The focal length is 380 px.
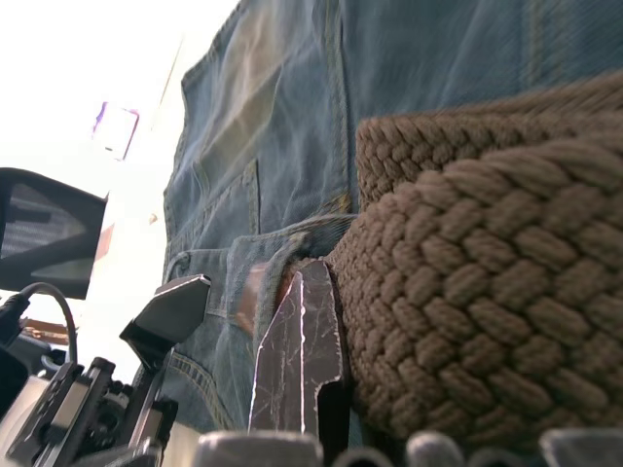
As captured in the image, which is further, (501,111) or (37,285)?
(37,285)

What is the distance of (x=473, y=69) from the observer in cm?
12.8

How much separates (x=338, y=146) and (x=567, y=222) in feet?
0.431

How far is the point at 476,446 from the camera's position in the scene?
6.2cm

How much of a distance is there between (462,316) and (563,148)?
34 millimetres

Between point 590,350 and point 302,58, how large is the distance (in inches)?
8.74

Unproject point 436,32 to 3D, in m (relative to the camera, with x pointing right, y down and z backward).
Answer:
(0.047, -0.074, -0.142)

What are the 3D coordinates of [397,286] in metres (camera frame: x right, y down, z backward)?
(0.014, 0.009, -0.064)

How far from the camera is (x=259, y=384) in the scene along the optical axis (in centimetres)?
6.5

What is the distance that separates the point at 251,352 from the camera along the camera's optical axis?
0.186 m

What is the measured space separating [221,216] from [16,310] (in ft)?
0.427

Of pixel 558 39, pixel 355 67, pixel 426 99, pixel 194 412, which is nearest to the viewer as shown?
pixel 558 39

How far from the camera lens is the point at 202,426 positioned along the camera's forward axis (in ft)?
0.767

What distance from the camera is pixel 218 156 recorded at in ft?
1.031

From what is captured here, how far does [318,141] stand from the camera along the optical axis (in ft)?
0.649

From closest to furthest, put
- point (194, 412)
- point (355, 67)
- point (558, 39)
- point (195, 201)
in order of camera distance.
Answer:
1. point (558, 39)
2. point (355, 67)
3. point (194, 412)
4. point (195, 201)

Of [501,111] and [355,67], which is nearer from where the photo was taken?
[501,111]

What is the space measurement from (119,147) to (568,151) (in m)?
0.816

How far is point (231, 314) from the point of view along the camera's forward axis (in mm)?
198

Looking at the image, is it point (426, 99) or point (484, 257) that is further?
point (426, 99)

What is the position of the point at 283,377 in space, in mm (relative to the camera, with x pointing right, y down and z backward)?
(-5, 24, -63)

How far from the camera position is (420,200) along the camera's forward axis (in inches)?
2.65

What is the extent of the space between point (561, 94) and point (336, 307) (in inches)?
2.64
